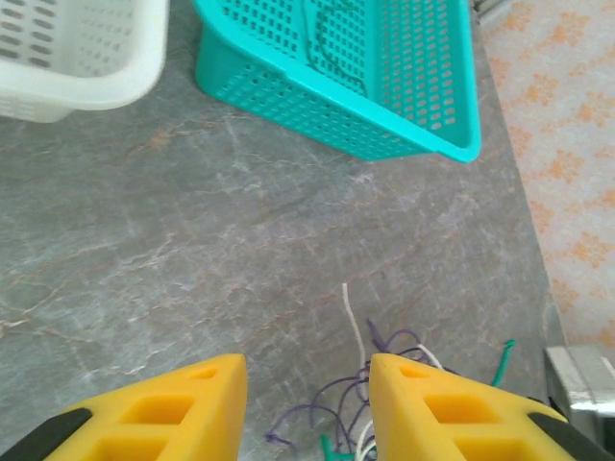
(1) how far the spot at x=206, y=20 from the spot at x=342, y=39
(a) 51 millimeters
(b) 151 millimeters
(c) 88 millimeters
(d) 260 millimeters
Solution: d
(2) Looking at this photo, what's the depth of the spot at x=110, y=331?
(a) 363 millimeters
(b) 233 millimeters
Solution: b
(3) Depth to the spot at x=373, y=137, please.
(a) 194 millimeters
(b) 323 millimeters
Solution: b
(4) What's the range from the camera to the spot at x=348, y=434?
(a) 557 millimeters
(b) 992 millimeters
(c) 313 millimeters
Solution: c
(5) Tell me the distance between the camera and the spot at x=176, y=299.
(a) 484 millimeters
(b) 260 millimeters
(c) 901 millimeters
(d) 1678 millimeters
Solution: b
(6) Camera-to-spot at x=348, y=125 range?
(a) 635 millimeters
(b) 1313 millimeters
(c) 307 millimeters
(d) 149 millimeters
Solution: c
